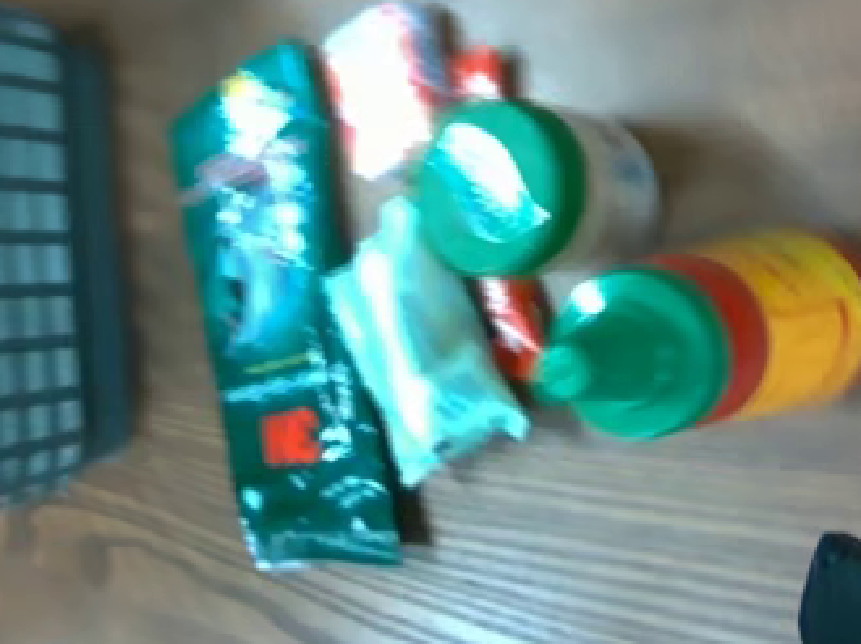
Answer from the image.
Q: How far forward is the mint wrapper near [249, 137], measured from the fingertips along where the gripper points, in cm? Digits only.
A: 41
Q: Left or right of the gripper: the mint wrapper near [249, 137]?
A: left
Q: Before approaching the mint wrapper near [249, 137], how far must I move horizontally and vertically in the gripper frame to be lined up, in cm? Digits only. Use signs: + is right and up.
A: (-9, -7)
